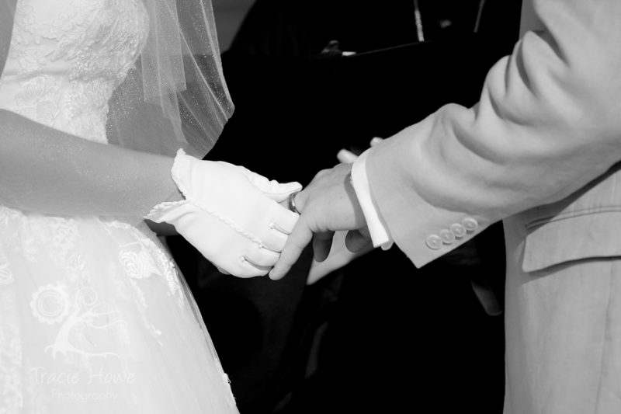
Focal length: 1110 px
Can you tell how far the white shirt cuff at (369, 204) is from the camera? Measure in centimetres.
I'd estimate 115 centimetres.
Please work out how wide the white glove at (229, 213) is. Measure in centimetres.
roughly 11 centimetres
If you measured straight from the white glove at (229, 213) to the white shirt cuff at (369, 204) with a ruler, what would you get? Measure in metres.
Approximately 0.17 metres.
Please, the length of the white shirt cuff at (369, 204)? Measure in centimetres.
Probably 10 centimetres.
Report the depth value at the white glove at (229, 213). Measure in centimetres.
The camera is 123 centimetres from the white glove at (229, 213).
